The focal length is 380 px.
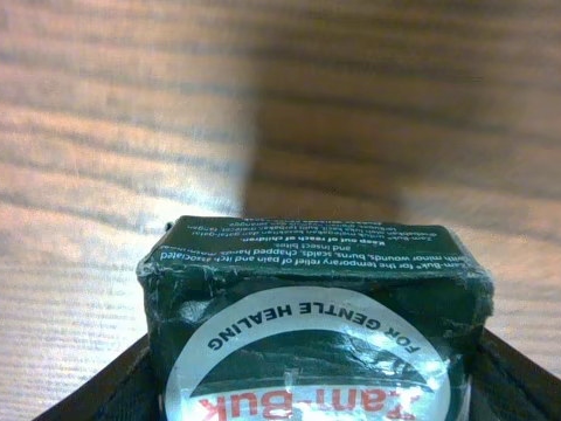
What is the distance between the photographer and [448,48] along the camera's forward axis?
0.382 feet

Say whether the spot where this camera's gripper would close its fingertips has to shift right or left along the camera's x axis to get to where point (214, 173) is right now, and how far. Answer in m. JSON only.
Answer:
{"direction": "left", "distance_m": 0.027}

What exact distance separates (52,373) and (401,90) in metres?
0.172

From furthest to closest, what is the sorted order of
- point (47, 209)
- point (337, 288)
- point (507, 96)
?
point (47, 209) → point (507, 96) → point (337, 288)

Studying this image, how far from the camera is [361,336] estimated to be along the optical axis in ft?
0.226

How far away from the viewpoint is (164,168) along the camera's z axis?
134mm

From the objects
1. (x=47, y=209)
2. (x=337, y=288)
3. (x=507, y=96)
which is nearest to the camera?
(x=337, y=288)

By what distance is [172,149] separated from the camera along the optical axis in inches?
5.19

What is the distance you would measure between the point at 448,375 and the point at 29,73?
0.152 meters

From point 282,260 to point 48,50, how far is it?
0.376ft

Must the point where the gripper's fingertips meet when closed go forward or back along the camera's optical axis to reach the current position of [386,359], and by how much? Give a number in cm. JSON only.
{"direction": "back", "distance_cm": 2.5}

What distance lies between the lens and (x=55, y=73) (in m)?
0.130

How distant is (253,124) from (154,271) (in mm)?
72

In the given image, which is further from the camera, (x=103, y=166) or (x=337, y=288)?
(x=103, y=166)

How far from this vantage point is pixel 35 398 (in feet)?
0.527

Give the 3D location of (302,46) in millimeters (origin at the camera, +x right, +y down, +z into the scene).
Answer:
(7, -52, 120)

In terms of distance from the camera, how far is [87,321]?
0.150 m

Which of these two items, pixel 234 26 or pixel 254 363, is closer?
pixel 254 363

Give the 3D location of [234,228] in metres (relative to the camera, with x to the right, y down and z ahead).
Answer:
(-0.010, 0.004, 0.082)

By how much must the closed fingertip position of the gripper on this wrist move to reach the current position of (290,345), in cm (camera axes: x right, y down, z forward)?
(-0.3, -1.0, -2.5)

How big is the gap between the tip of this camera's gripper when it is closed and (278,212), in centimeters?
5.2

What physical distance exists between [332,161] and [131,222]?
0.075 meters

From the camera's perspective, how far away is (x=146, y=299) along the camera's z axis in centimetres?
7.0

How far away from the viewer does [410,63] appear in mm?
119

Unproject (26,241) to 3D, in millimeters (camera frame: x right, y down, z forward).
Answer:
(-94, 11, 145)

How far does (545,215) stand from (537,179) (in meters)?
0.013

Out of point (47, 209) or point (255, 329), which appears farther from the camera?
point (47, 209)
